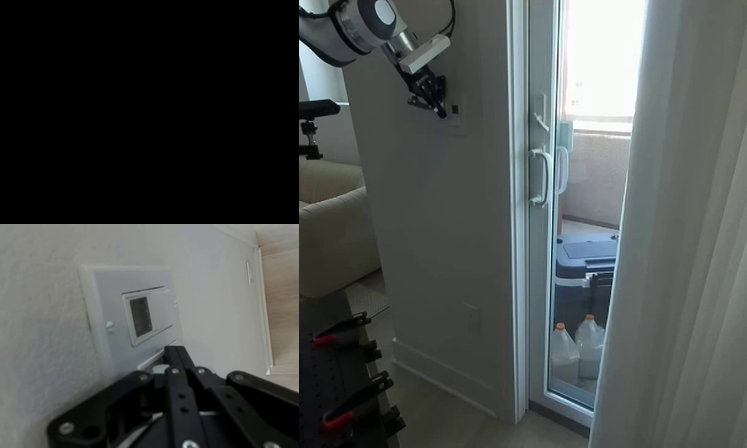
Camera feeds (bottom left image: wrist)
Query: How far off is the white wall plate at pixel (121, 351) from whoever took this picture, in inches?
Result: 5.1
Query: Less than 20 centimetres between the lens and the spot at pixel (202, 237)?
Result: no
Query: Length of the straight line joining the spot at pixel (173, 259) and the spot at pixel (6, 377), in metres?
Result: 0.188
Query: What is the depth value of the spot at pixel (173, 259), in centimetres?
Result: 22.6
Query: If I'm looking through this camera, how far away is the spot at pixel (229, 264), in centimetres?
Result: 49.0
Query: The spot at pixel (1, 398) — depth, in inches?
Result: 3.0
